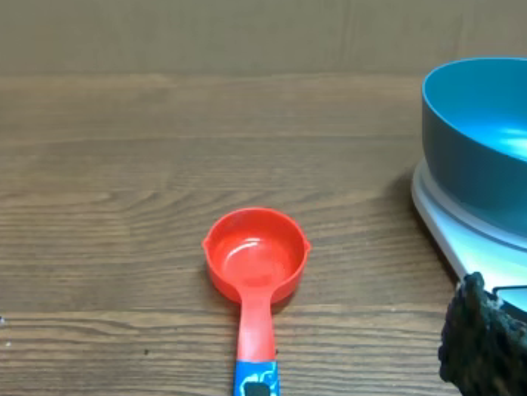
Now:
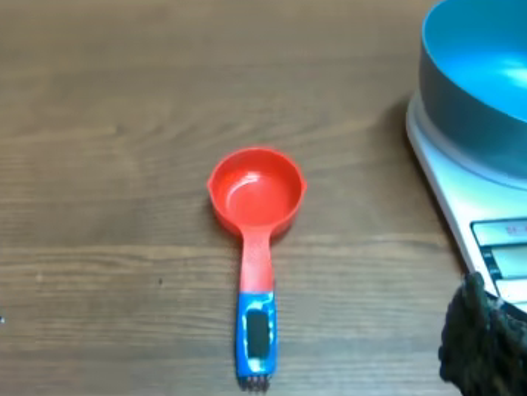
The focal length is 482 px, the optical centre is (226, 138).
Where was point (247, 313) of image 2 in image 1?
[245, 386]
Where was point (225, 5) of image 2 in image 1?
[224, 87]
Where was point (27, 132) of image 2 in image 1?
[15, 195]
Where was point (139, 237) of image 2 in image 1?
[125, 302]
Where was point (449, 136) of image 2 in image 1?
[460, 199]
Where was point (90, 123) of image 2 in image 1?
[82, 188]
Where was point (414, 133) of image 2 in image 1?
[421, 201]
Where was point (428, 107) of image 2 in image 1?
[434, 168]
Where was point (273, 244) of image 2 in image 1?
[275, 312]
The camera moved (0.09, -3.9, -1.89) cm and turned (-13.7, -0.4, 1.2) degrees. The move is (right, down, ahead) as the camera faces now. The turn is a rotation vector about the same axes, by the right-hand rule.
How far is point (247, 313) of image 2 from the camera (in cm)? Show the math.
In image 1: (245, 386)
Lens distortion: small
Corrected for the turn = (245, 386) rotated by (13.7, 0.4, -1.2) degrees = (250, 254)
Disparity in y = 254 − 313 = -59 px
Pixels from centre = 254 − 138 = 116 px
Depth = (focal length × move down − pixels from centre × move ahead) / disparity = (482 × (-3.9) − 116 × (-1.89)) / (-59) = (-1879.8 − (-219.24)) / (-59) = -1660.56 / (-59) = 28.1 cm
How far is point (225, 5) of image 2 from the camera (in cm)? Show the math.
In image 1: (224, 87)
Lens distortion: small
Corrected for the turn = (224, 87) rotated by (13.7, 0.4, -1.2) degrees = (225, -35)
Disparity in y = -35 − 5 = -40 px
Pixels from centre = -35 − 138 = -173 px
Depth = (focal length × move down − pixels from centre × move ahead) / disparity = (482 × (-3.9) − (-173) × (-1.89)) / (-40) = (-1879.8 − 326.97) / (-40) = -2206.77 / (-40) = 55.2 cm
